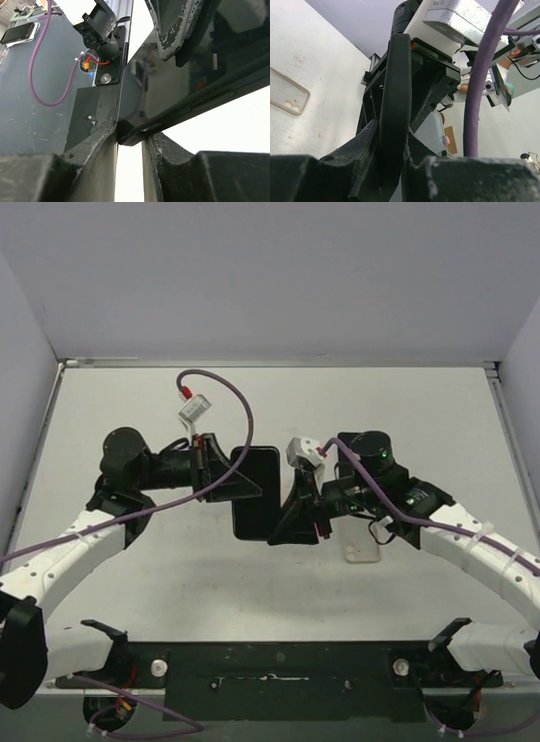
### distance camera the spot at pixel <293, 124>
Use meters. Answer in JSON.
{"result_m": 0.373}

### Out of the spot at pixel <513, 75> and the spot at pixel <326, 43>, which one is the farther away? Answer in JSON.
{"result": "spot at pixel <513, 75>"}

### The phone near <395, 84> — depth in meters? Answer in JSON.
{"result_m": 0.081}

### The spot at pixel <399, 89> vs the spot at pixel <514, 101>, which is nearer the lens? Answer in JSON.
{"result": "spot at pixel <399, 89>"}

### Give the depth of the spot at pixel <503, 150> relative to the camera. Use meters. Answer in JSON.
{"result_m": 2.277}

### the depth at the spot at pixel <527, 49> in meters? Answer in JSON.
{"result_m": 0.718}

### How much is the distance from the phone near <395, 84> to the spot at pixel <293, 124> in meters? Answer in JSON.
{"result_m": 0.378}

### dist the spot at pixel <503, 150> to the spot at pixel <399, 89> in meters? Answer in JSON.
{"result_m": 2.584}

